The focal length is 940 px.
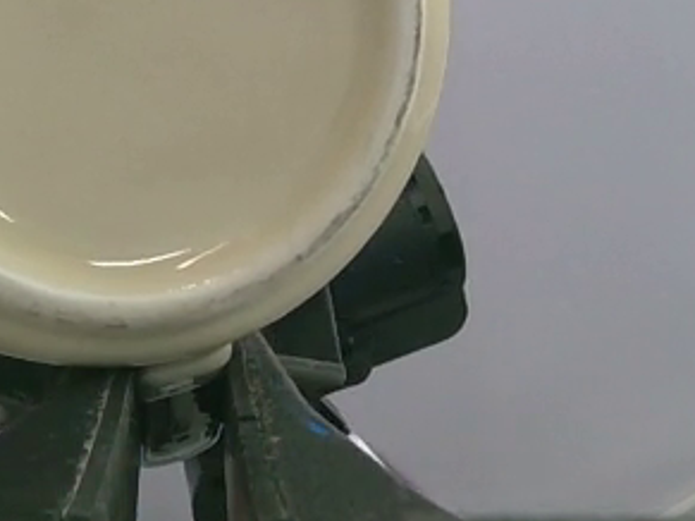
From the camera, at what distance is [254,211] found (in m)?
0.106

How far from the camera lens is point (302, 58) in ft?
0.334

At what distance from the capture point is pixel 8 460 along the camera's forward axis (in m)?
0.086

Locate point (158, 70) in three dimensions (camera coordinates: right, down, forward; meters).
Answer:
(-0.020, -0.020, 0.098)

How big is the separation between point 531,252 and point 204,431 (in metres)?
0.616

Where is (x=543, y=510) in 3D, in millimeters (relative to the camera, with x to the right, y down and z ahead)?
(153, 198, 787)

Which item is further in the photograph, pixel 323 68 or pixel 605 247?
pixel 605 247

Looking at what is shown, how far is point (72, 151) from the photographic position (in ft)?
0.326

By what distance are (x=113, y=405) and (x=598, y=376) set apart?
69.7cm

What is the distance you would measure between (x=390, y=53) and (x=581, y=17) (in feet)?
2.022

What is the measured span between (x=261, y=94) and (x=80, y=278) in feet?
0.094

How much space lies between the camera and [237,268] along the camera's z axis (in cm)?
10.5

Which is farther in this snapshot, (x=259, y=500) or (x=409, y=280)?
(x=409, y=280)

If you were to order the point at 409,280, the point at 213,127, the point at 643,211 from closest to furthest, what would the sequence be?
the point at 213,127, the point at 409,280, the point at 643,211

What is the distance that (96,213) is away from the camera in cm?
10.2

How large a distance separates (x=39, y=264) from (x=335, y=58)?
4.0 cm

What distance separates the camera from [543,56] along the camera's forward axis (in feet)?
2.242

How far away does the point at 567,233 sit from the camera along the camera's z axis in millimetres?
724

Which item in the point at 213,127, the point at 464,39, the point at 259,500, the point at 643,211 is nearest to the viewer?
the point at 259,500

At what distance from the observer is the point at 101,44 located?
96 mm

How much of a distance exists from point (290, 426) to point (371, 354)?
244 mm

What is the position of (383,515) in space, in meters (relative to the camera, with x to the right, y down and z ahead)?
(0.003, 0.020, 0.077)
